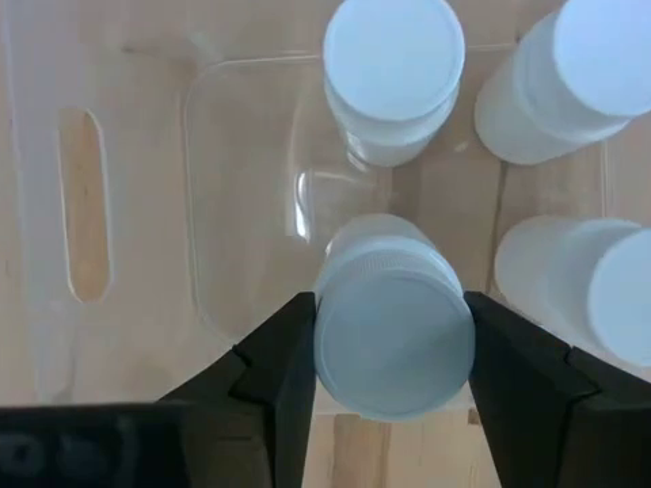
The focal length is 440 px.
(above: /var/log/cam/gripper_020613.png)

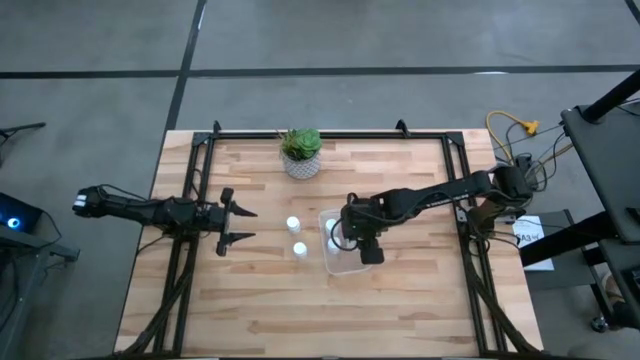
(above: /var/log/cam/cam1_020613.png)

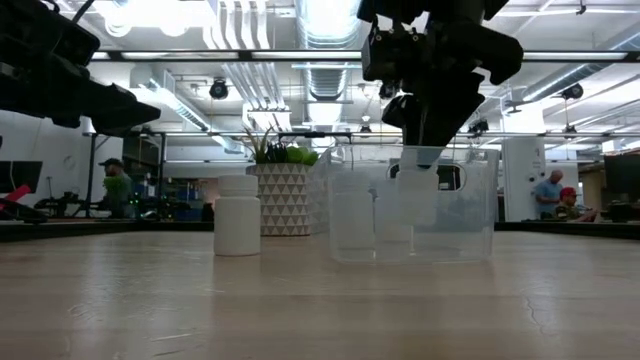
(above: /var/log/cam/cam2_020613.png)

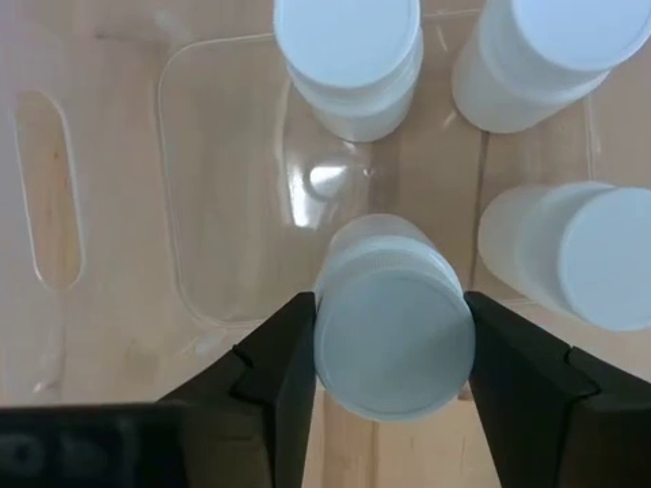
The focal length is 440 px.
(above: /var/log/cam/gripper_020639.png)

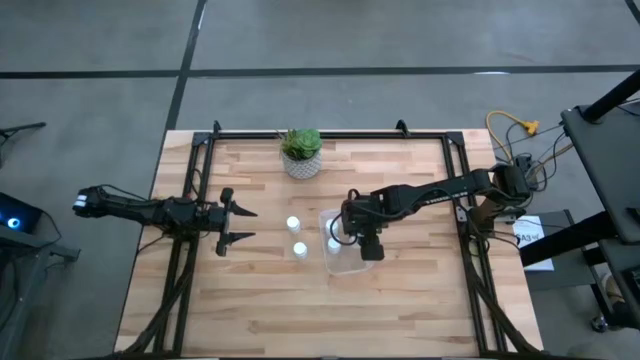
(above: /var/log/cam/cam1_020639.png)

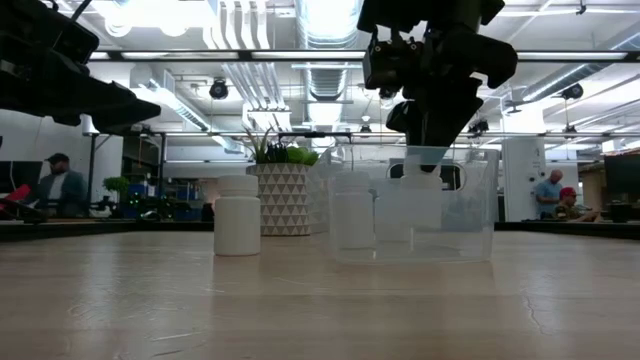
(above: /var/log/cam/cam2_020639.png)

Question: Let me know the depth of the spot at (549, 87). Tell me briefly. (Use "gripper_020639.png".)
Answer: It's about 11.3 cm away.

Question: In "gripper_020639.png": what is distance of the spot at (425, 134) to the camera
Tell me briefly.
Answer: Looks like 17.8 cm.

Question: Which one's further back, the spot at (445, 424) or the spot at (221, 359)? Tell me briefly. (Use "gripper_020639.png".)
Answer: The more distant is the spot at (445, 424).

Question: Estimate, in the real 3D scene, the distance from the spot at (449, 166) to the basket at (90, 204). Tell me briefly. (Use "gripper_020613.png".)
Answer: About 15.5 cm.

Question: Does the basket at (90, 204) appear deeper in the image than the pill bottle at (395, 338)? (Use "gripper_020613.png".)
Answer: yes

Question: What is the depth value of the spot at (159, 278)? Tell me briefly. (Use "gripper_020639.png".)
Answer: Somewhere near 19.7 cm.

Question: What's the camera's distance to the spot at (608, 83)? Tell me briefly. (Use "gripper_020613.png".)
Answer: The camera is 10.4 cm from the spot at (608, 83).

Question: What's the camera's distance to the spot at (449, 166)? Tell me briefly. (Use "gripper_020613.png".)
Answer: The depth is 18.2 cm.

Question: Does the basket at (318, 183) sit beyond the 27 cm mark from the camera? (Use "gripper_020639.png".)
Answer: no

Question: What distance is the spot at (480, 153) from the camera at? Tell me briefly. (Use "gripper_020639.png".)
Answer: Estimated at 17.7 cm.

